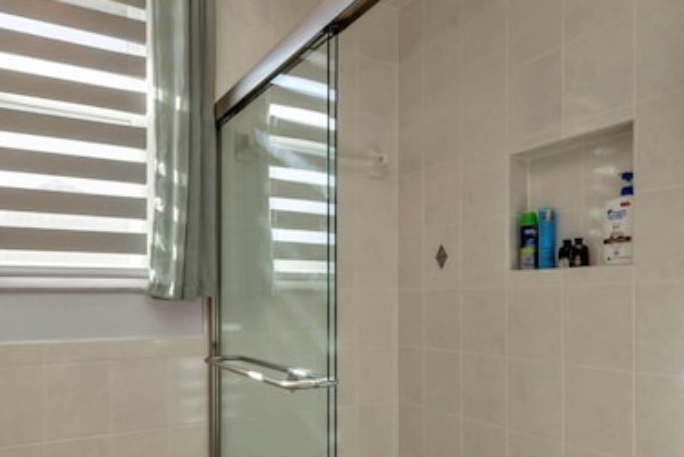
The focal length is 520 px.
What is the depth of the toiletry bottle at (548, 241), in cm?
169.9
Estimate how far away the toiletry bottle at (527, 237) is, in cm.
174.8
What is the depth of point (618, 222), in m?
1.489
